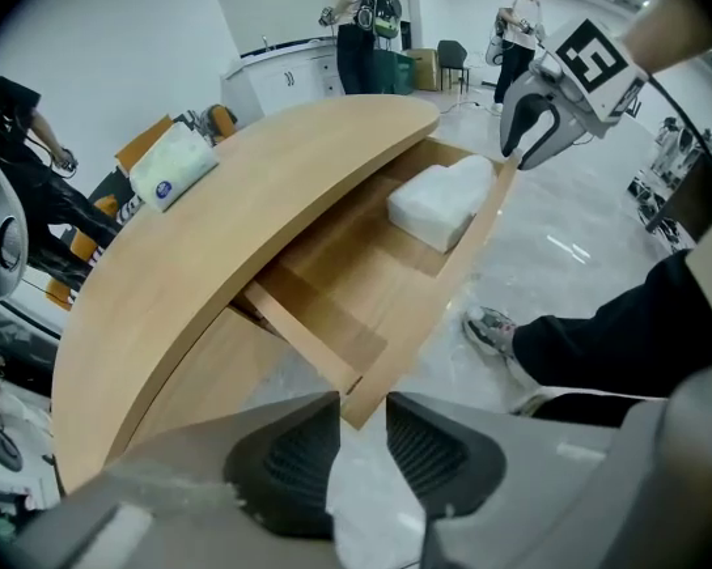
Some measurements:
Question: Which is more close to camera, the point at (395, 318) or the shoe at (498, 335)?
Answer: The point at (395, 318).

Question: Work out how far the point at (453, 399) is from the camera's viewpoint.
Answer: Approximately 410 mm.

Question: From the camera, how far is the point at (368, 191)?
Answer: Approximately 304 mm.

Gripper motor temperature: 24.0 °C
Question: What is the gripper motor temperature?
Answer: The gripper motor temperature is 24.0 °C.

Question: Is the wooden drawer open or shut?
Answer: The wooden drawer is open.

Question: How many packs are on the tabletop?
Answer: There is one pack on the tabletop.

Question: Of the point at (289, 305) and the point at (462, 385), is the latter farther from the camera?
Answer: Yes.

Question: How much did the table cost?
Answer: Can't tell from the photo.

